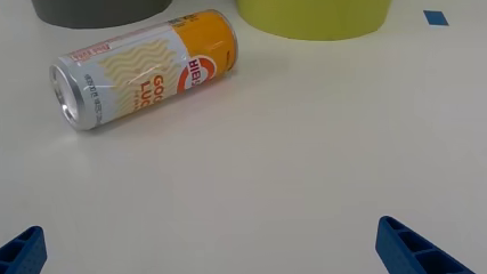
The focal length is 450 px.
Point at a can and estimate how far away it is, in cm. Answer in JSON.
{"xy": [104, 82], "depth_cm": 29.1}
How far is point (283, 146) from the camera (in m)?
0.29
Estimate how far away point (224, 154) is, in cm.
28.6
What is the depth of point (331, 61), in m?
0.39
